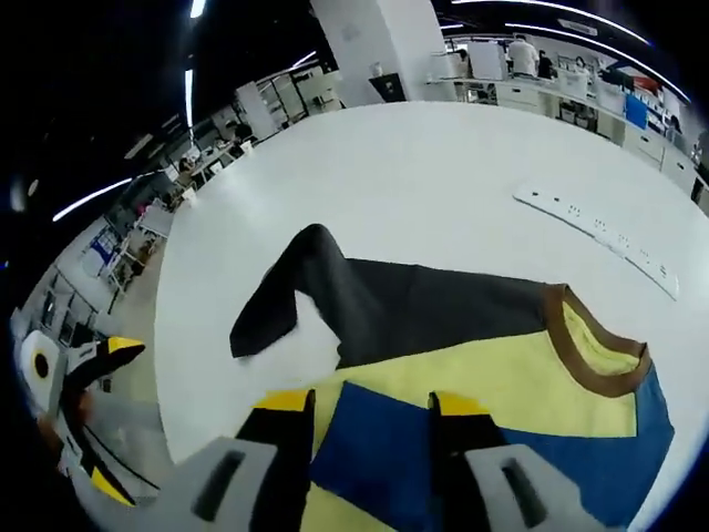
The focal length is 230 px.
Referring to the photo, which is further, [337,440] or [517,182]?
[517,182]

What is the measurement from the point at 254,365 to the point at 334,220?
0.226 m

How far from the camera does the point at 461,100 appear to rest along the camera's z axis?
2006 mm

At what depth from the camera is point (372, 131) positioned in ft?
1.967

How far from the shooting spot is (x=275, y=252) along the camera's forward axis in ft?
1.078

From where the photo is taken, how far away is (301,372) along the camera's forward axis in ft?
0.647

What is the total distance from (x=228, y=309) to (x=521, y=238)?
0.380m

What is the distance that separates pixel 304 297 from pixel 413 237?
142 millimetres

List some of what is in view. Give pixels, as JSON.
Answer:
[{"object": "brown collar band", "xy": [593, 343]}, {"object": "white strip", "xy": [597, 226]}]

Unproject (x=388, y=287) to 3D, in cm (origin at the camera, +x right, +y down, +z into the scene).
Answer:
(2.0, 0.4, 22.4)

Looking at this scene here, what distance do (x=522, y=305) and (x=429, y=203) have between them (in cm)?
18.6

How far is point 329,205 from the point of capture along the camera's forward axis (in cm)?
36.5

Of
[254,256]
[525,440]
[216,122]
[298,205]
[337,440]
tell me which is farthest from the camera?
[216,122]

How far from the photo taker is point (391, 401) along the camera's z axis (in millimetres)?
154

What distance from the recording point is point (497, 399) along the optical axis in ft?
0.439

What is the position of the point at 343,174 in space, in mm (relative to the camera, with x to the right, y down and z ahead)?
(-48, -220, 431)

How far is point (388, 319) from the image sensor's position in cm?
20.1

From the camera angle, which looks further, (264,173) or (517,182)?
(264,173)
